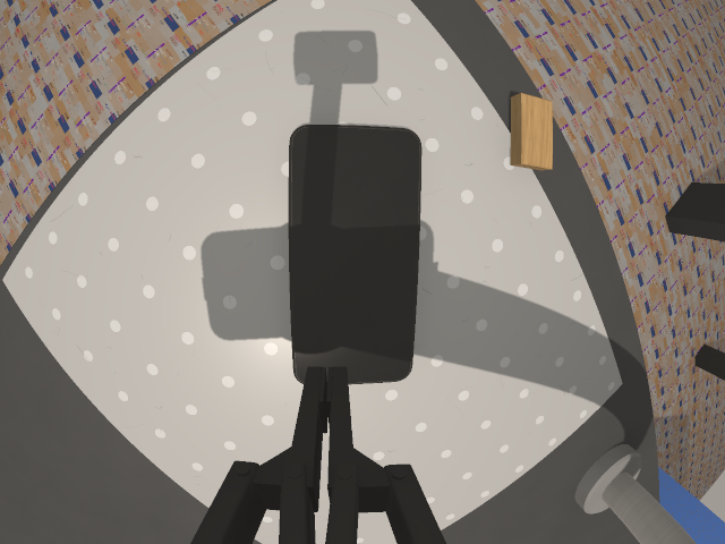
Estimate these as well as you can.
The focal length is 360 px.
From where the picture was taken, the block seen at 531,132 is about 19.3 cm away.
The camera sees the phone seen at 354,249 at a depth of 19.9 cm.
The estimated depth of pixel 111,62 from the camera is 77.4 cm.
Pixel 105,33 has a depth from the camera of 74.5 cm.
Between the phone seen at 354,249 and the block seen at 531,132, the distance is 13.3 cm.
A string stretched from pixel 501,147 to pixel 171,26 would measure 109.6 cm.
